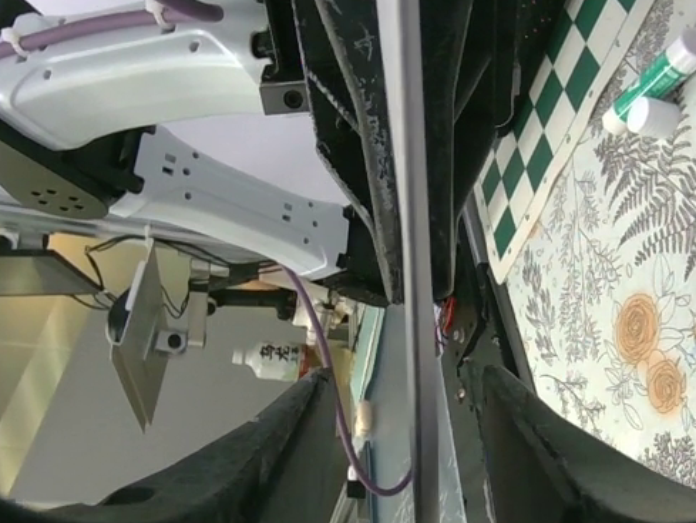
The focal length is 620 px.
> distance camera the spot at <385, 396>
About 89.2cm
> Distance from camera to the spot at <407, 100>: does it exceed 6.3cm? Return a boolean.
True
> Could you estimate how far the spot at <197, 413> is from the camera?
About 240.7cm
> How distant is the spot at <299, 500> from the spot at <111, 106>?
About 31.3cm
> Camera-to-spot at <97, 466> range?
About 225.8cm
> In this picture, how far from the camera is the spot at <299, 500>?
About 10.0cm
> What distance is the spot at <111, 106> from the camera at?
About 36.0cm
